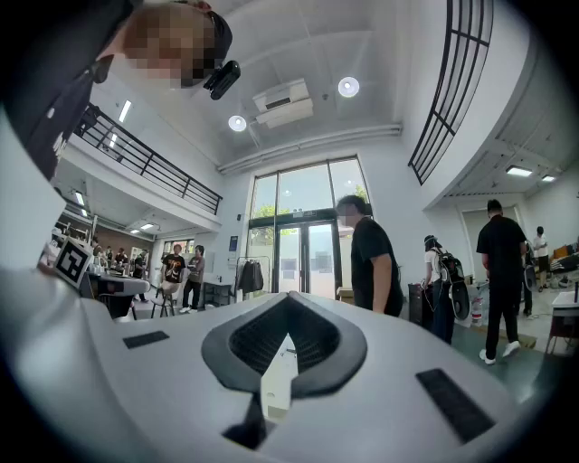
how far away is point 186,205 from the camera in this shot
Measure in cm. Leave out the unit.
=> 319
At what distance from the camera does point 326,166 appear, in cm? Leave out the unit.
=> 397
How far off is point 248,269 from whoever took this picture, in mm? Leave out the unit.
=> 3080
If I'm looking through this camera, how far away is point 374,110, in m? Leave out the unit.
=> 3.06
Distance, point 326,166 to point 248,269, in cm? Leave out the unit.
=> 365
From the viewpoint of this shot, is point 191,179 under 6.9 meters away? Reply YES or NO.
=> YES.
